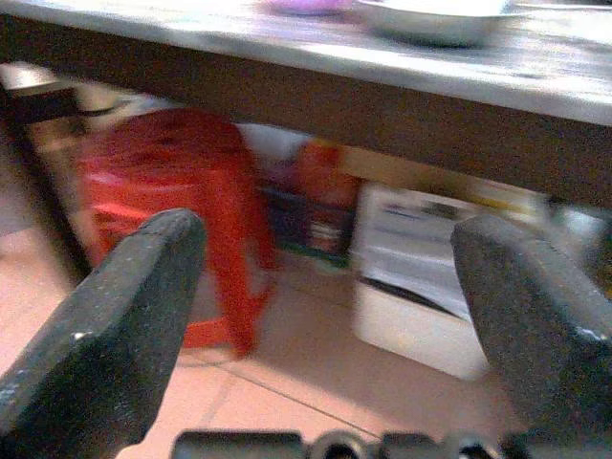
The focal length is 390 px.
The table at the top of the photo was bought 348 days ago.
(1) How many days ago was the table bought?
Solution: The table was bought 348 days ago.
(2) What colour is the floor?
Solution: Pale pinkish beige
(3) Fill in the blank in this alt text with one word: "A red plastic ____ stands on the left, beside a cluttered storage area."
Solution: Stool
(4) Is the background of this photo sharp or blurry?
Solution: Blurry
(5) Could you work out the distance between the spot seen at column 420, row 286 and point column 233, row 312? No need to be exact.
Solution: ~39cm
